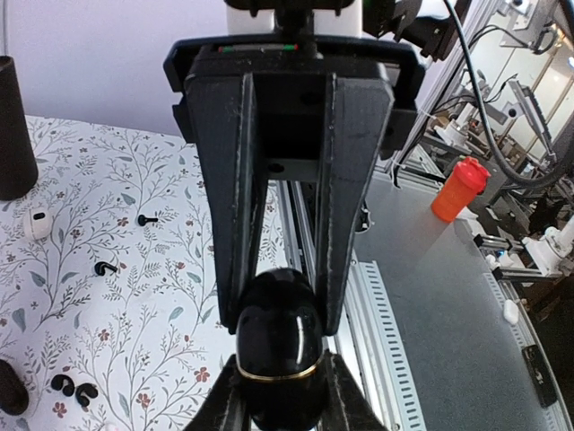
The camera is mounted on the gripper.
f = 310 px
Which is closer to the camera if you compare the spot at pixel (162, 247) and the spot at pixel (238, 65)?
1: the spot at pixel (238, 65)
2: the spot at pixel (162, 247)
1
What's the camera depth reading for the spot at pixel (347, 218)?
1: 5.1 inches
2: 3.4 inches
2
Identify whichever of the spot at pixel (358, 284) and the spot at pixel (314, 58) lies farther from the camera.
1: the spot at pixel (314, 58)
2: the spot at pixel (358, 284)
2
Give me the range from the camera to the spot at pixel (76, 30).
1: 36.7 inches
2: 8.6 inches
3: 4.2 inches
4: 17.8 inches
4
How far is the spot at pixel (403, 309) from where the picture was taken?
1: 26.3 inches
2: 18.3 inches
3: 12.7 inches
2
